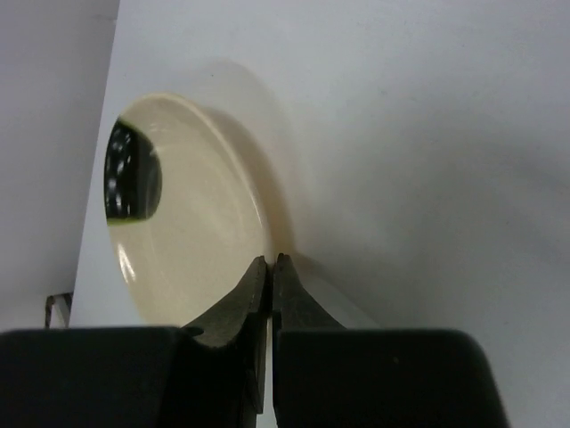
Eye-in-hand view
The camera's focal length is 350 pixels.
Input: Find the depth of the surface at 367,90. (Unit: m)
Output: I'd estimate 0.123 m.
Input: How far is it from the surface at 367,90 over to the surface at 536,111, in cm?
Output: Around 5.2 cm, point to point.
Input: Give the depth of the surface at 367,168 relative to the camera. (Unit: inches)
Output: Looks like 4.9 in.
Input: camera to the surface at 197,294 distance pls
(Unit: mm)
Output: That's 195 mm.
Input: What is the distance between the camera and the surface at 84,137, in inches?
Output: That's 14.6 in.
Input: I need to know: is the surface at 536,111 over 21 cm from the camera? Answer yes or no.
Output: no
